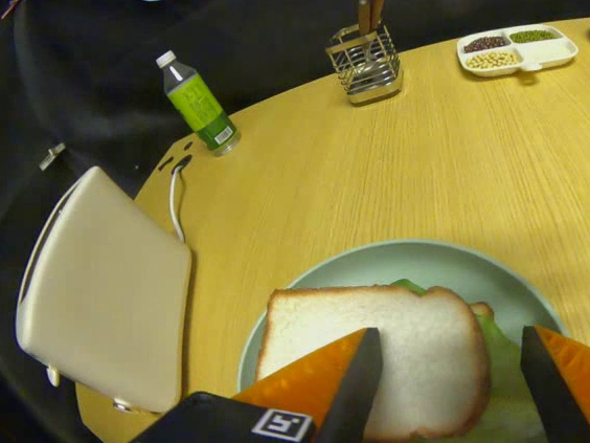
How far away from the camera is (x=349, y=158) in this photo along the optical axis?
363 millimetres

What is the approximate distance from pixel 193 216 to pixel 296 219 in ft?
0.638

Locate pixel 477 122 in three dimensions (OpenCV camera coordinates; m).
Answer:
(0.177, -0.117, 0.295)

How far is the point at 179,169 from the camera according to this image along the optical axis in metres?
0.623

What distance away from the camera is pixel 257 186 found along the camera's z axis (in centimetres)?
42.4

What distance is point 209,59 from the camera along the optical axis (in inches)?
25.49

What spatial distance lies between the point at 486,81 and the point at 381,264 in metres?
0.298

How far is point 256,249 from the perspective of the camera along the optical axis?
339 mm

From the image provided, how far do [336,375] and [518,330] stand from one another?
109 millimetres

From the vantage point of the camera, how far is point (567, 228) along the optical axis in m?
0.175

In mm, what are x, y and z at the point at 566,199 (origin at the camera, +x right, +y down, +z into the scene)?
(190, -16, 187)

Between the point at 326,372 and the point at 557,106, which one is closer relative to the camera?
the point at 326,372

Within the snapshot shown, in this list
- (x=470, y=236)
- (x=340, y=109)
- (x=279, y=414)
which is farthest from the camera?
(x=340, y=109)

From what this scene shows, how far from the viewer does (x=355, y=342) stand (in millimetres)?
143

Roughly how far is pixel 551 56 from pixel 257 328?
447 millimetres

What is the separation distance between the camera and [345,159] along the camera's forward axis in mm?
366

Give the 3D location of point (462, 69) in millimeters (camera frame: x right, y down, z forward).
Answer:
(206, -236, 376)

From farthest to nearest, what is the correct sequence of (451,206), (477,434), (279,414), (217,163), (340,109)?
(217,163)
(340,109)
(451,206)
(477,434)
(279,414)

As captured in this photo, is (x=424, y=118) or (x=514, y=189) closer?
(x=514, y=189)

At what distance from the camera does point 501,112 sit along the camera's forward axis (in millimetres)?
284

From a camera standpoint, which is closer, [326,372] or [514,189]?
[326,372]

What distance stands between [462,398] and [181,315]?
25.7cm

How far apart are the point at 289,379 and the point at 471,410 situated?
8.2 cm
